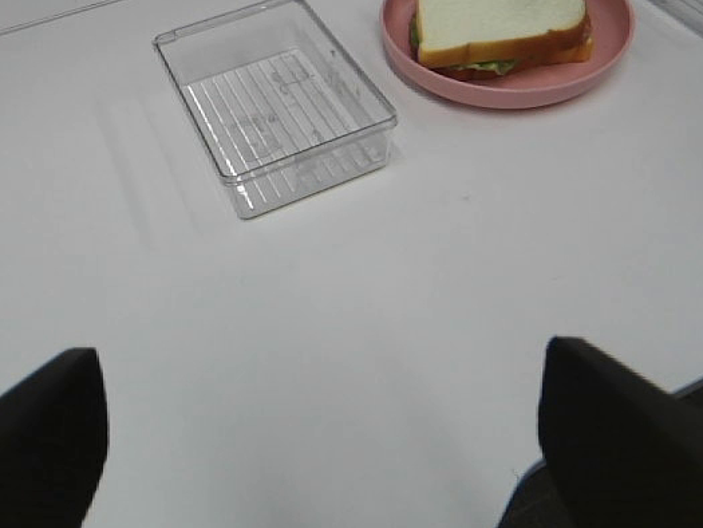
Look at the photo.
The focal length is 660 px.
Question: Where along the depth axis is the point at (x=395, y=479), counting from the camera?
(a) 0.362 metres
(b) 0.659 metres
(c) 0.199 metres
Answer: (a)

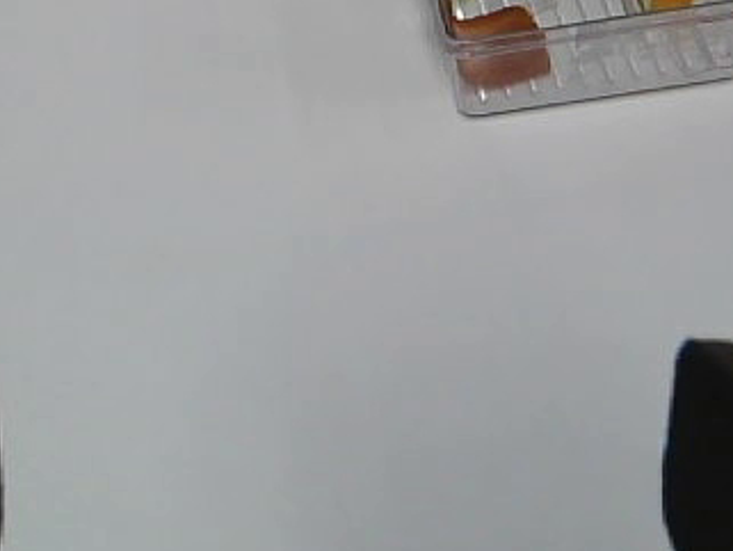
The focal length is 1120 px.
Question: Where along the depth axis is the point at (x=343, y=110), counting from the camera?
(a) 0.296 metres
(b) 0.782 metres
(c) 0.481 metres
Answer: (c)

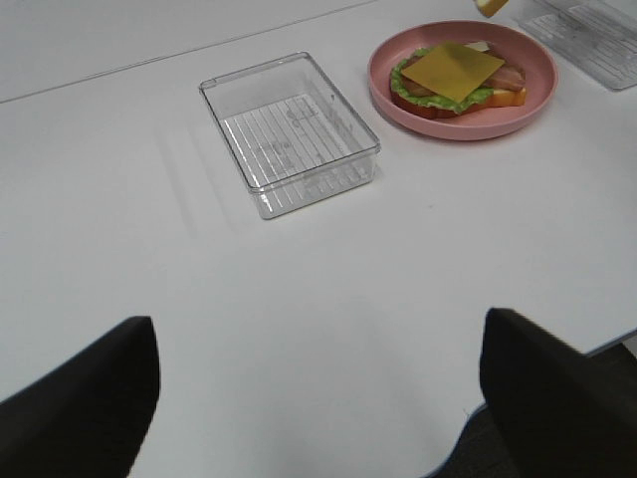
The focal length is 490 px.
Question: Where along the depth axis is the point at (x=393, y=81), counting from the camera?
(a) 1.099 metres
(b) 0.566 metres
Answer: (b)

